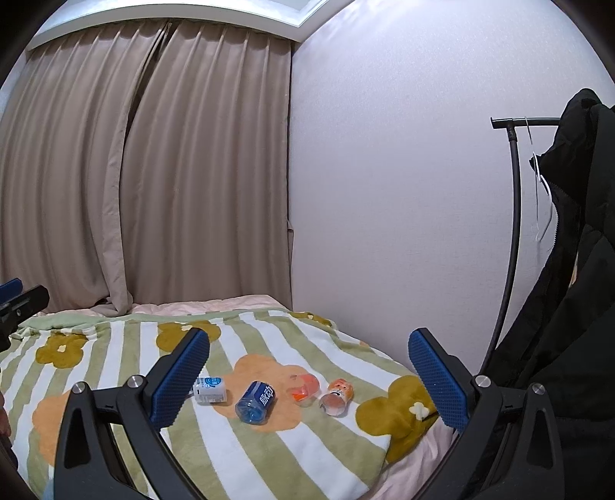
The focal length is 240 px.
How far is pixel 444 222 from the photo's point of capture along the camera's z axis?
1.922ft

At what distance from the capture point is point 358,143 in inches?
32.16

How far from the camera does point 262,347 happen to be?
665 mm

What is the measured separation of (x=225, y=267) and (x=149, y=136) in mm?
826

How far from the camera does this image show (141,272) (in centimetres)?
99.2

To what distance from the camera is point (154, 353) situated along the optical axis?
0.569 metres

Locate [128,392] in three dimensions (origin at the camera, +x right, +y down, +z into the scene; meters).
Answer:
(-0.064, 0.047, 0.056)

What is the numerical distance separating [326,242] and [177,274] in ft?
2.569

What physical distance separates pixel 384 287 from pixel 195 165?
103.6 cm

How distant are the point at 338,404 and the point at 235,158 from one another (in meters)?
1.161

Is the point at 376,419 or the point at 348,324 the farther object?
the point at 348,324

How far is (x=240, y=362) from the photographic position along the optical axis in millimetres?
595

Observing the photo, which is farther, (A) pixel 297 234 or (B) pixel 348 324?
(A) pixel 297 234

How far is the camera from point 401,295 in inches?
29.04

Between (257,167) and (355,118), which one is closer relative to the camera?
(355,118)

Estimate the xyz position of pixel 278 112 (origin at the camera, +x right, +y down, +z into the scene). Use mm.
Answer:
(-169, -832, 1130)

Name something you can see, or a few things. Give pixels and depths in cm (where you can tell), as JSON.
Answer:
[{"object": "pale orange cup", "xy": [337, 396], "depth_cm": 42.5}, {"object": "striped flower blanket", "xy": [269, 454], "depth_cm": 30.6}, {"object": "dark blue cup", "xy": [256, 401], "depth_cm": 39.5}, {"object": "dark coat", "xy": [569, 308]}, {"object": "black clothes rack", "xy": [515, 231]}]

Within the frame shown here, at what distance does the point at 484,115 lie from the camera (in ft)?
1.340
